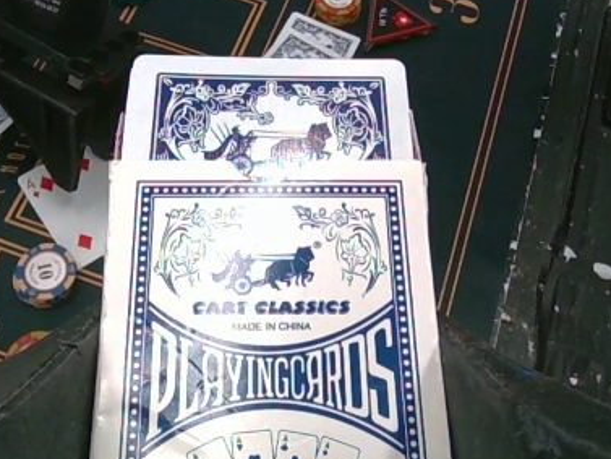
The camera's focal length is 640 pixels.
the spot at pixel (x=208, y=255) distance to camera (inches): 4.9
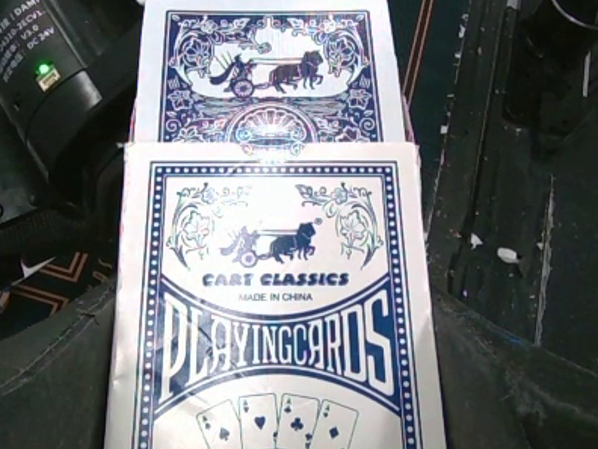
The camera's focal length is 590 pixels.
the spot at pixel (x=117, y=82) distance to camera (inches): 7.0
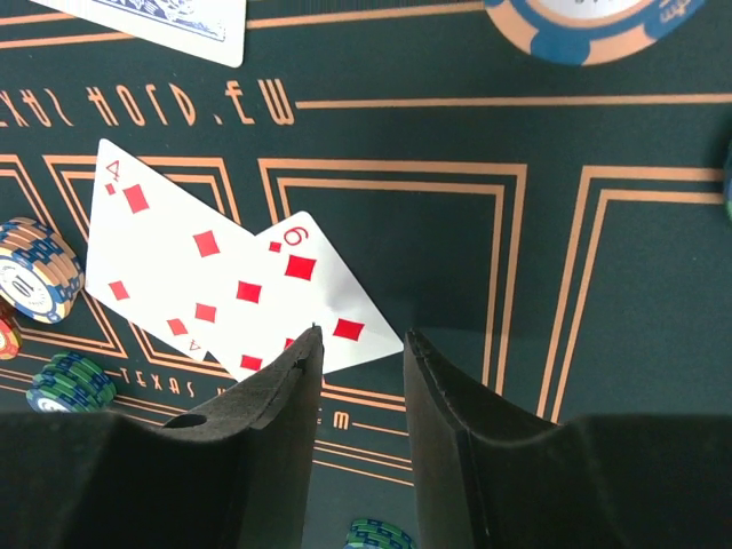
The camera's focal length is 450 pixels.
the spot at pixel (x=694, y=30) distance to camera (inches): 3.5
